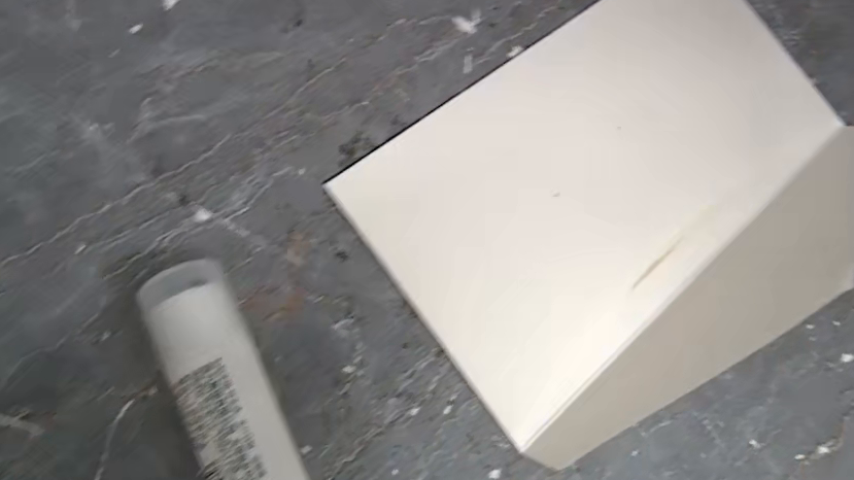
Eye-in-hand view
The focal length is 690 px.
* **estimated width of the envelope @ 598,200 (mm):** 144
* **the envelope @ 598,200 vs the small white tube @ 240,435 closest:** small white tube
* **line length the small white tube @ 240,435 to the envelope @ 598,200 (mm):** 159
